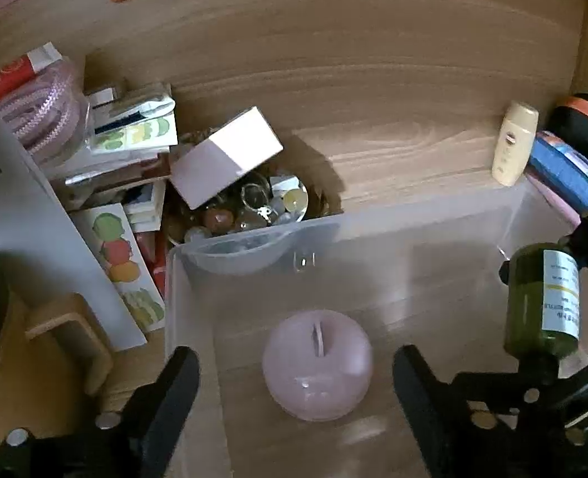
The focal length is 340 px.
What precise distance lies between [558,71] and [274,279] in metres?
0.443

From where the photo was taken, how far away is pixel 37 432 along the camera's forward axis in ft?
0.395

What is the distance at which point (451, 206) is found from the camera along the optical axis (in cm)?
21.1

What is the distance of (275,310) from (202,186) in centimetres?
9.9

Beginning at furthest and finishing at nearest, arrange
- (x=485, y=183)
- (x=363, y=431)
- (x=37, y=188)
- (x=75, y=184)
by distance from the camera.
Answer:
(x=485, y=183), (x=363, y=431), (x=75, y=184), (x=37, y=188)

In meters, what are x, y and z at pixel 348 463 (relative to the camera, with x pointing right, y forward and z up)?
(0.030, 0.156, -0.121)

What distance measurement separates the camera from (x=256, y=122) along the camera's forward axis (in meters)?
0.202

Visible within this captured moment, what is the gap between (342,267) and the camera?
0.231 meters

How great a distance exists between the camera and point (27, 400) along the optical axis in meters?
0.114

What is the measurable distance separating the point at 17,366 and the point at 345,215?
0.194 meters

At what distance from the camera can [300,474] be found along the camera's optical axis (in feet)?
0.500

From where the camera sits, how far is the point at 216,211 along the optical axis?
0.215 metres

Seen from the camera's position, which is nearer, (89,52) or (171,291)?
(171,291)

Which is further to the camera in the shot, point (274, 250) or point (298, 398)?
point (274, 250)

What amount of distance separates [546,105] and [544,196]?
0.431 feet

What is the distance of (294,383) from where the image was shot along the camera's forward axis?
158mm

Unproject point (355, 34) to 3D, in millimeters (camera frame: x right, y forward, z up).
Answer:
(50, 244, 170)

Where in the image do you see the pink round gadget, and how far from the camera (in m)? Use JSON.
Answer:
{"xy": [317, 372], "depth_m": 0.158}
